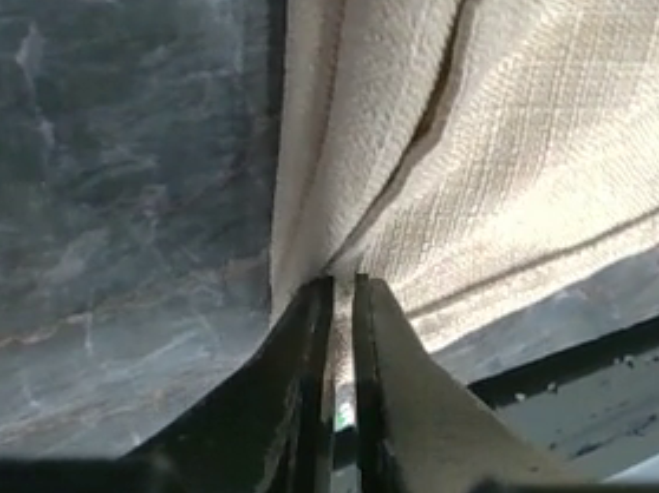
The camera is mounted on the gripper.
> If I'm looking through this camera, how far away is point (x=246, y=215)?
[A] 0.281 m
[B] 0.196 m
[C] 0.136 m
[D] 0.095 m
C
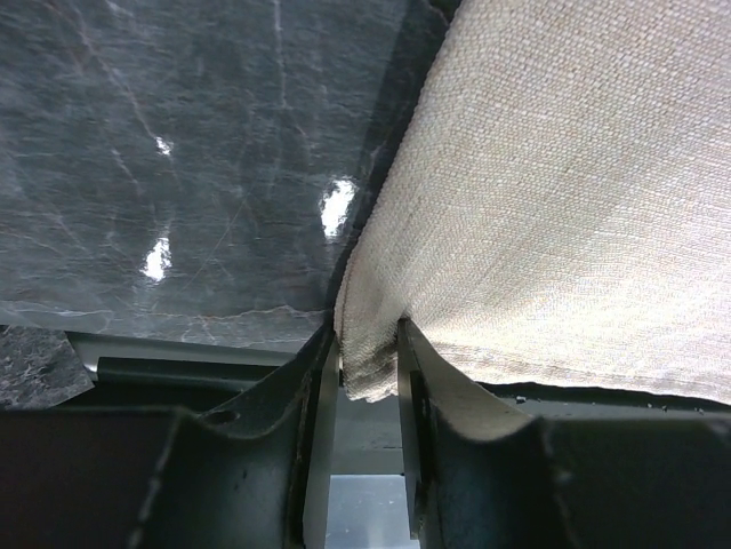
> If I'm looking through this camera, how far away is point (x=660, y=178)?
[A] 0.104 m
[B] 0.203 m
A
